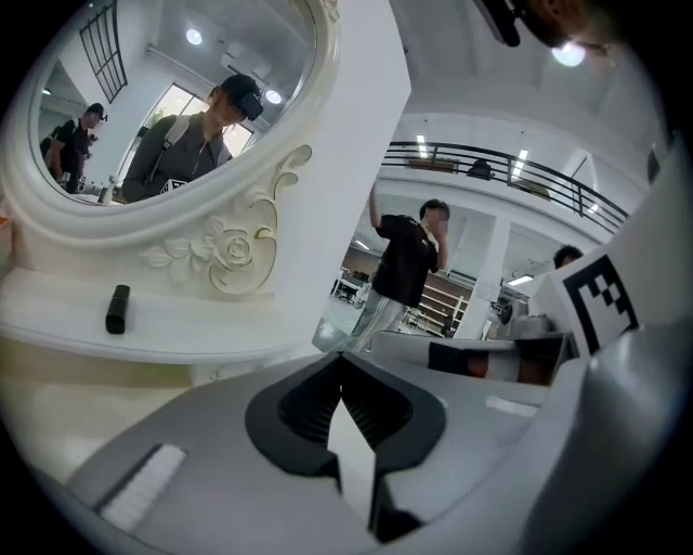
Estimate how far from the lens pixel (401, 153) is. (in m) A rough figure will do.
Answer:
About 2.52 meters.
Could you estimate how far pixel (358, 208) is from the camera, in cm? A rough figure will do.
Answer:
About 56 centimeters.
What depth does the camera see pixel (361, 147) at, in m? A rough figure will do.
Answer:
About 0.43 meters.
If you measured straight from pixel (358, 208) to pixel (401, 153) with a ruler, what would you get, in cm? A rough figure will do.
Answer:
About 299 centimeters.
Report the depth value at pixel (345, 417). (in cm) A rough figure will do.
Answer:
About 22 centimeters.
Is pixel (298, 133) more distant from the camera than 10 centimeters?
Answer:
Yes.
